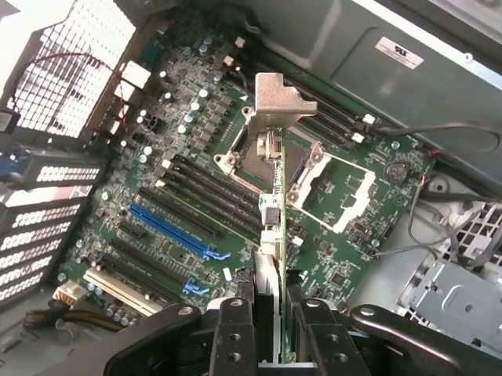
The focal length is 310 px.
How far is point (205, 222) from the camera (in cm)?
31.5
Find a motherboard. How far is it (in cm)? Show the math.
Pixel: (169, 227)
Edges: (114, 138), (360, 280)
Size in the image = √((360 − 114)² + (280 − 138)²) = 284 px
Actual size ≈ 29.2 cm
Depth = focal length × actual size / size in the image = 310 × 29.2 / 284 = 31.9 cm
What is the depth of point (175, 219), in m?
0.318
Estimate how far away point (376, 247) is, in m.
0.314
